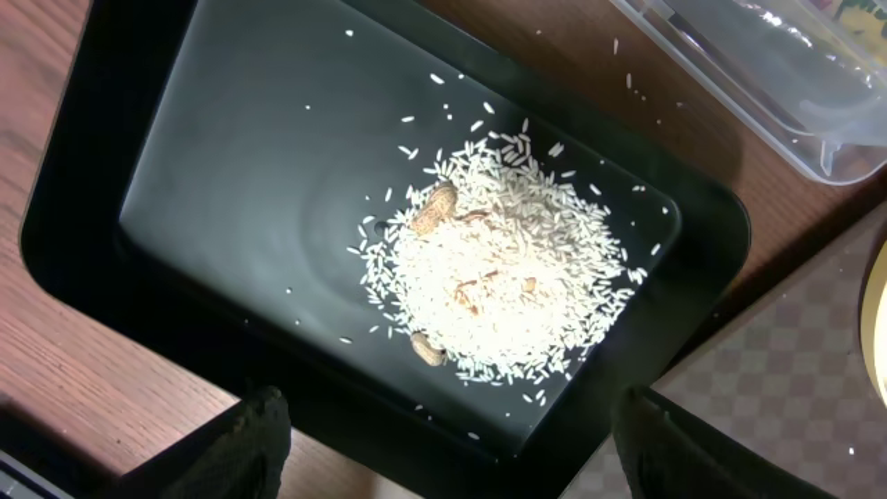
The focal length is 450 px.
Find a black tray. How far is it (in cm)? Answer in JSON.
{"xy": [223, 219], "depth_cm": 22.9}
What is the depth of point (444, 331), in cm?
23.0
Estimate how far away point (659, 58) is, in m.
0.20
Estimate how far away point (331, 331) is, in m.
0.24
